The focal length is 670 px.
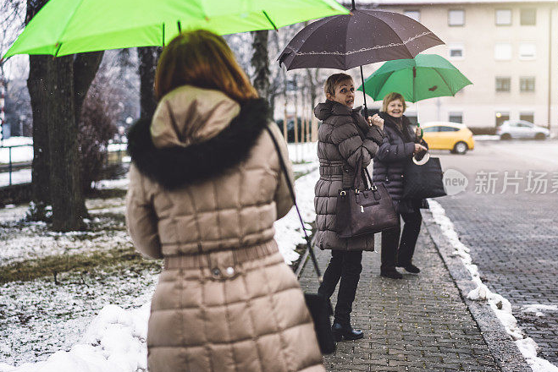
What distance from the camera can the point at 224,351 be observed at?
2318 millimetres

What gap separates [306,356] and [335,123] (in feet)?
8.87

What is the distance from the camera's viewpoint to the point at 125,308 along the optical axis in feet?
20.8

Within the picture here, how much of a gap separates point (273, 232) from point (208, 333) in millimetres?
449

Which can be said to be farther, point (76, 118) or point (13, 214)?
point (13, 214)

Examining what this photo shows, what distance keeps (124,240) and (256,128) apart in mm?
8367

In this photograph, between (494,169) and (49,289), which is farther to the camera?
(494,169)

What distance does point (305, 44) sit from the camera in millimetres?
5217

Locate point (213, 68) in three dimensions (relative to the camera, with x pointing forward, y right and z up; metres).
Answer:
(2.35, -0.23, 0.41)

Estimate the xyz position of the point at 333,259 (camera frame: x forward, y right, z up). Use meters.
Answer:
(5.18, 0.42, -0.56)

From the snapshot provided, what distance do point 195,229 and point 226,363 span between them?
474 millimetres

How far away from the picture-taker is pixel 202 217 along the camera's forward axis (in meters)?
2.34

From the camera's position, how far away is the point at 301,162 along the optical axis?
26154 mm

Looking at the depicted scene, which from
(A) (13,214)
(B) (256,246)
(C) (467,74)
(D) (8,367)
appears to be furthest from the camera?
(C) (467,74)

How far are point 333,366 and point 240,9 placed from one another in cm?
297

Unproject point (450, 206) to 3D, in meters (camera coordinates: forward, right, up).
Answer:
(14.00, 3.57, -0.43)

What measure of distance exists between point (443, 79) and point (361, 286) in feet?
7.73

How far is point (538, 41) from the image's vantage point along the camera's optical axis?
57.0 metres

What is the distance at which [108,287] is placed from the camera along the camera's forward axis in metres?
7.34

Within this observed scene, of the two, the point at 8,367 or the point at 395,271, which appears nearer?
the point at 8,367

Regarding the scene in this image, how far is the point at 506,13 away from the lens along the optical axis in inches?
2263

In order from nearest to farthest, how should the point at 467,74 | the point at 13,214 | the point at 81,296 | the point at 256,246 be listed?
the point at 256,246 → the point at 81,296 → the point at 13,214 → the point at 467,74

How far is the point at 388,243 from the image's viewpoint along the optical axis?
703 cm
